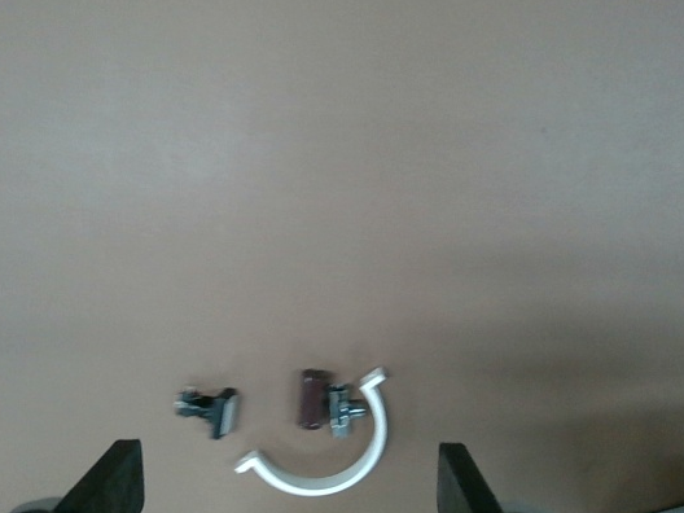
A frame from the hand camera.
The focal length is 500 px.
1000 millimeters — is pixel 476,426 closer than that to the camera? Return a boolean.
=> True
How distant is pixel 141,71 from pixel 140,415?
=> Close to 378 millimeters.
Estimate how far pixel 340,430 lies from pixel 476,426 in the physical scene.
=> Straight line: 156 millimeters.
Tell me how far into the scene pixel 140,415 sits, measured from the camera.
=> Looks like 563 millimeters.
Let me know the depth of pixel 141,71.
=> Depth: 515 millimeters.
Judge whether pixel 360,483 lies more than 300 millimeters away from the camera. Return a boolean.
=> True
